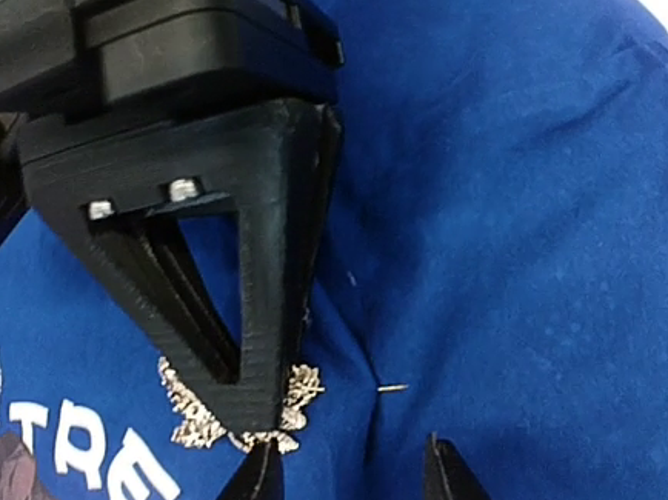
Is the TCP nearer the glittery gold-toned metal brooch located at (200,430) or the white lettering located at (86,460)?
The glittery gold-toned metal brooch.
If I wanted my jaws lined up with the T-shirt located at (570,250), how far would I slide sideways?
Right by 52 millimeters.
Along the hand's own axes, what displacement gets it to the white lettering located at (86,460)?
Left by 91 millimeters, down by 57 millimeters, forward by 33 millimeters.
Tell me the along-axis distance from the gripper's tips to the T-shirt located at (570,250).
38 millimeters.
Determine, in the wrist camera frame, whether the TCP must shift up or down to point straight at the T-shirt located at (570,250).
Up.
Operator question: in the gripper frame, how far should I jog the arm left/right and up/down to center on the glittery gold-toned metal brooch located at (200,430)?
Left by 45 millimeters, down by 36 millimeters.
